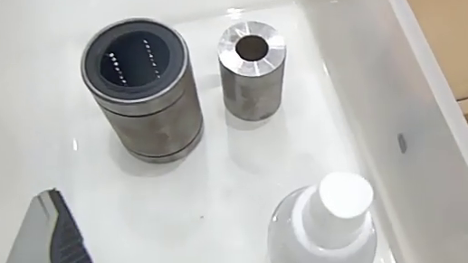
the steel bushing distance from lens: 9 in
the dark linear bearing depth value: 8 in
